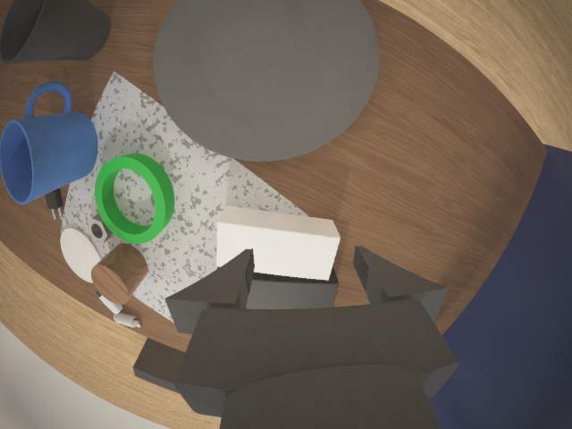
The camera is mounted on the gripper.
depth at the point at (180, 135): 0.219 m.
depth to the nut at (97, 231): 0.251 m.
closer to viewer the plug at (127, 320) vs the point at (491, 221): The point at (491, 221).
